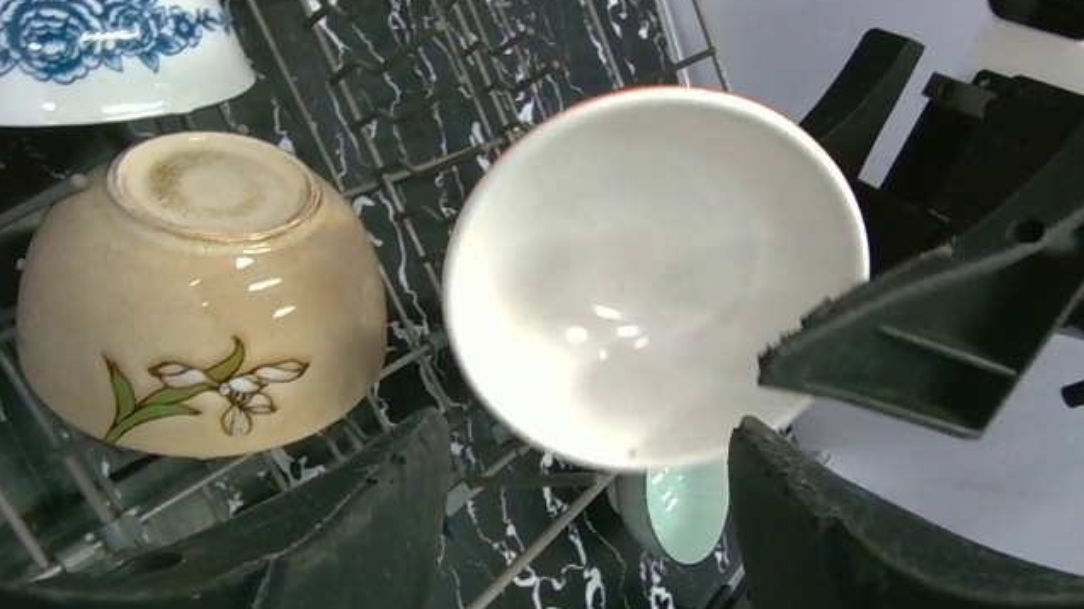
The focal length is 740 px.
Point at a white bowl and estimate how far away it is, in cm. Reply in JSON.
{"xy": [657, 235], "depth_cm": 22.0}
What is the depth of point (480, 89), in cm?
49.6
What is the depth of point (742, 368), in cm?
22.6
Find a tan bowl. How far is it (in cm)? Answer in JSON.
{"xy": [203, 320], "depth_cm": 20.6}
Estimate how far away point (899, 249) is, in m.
0.253
